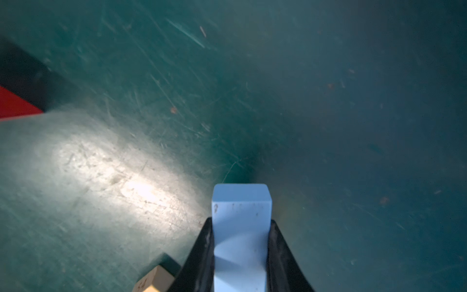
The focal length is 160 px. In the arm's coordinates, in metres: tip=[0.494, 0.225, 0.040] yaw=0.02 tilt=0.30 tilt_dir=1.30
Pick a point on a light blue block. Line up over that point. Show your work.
Light blue block: pixel (241, 200)
Where the gripper would land: (240, 237)
Error right in the picture ≈ -0.001 m
Error up in the picture ≈ 0.027 m
Picture right, in the arm's axes = (cos(yaw), sin(yaw)) = (cos(0.02), sin(0.02)) = (1.000, 0.020)
Picture up, in the arm's axes = (-sin(yaw), cos(yaw)) = (-0.020, 1.000)
Move = error right × picture right + error up × picture up = -0.001 × (1.000, 0.020) + 0.027 × (-0.020, 1.000) = (-0.002, 0.027) m
Goal = tip + move = (0.494, 0.225) + (-0.002, 0.027) = (0.492, 0.252) m
Length of the move = √((-0.002)² + 0.027²) = 0.027 m
Lined up already (within 0.02 m)? 0.027 ≥ 0.02, so no
